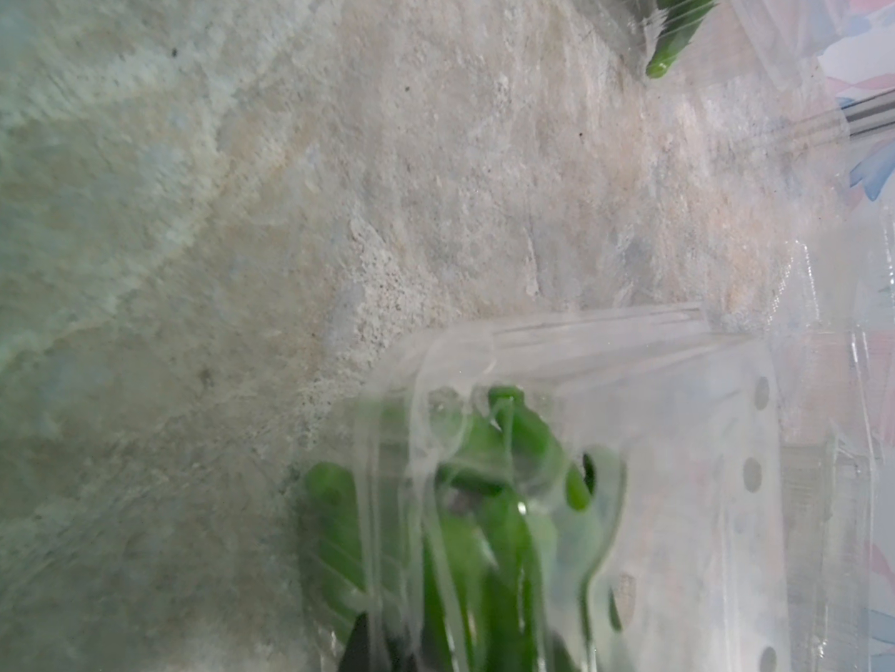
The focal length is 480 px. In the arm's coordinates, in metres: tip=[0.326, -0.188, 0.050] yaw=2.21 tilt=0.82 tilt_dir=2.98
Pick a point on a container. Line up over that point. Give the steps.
Container: at (718, 0)
Where the gripper would land: (309, 577)
Gap right in the image ≈ 0.179 m
Gap up in the image ≈ 0.206 m
Image right, in the arm's axes = (cos(yaw), sin(yaw)) = (cos(2.21), sin(2.21)) = (-0.597, 0.803)
Image up, in the arm's axes = (-sin(yaw), cos(yaw)) = (-0.803, -0.597)
Move = gap right × image right + gap up × image up = 0.179 × (-0.597, 0.803) + 0.206 × (-0.803, -0.597) = (-0.272, 0.021) m
New position = tip + move = (0.326, -0.188) + (-0.272, 0.021) = (0.054, -0.167) m
Distance to move = √((-0.272)² + 0.021²) = 0.273 m
Lined up before moving (within 0.02 m)? 0.273 ≥ 0.02, so no
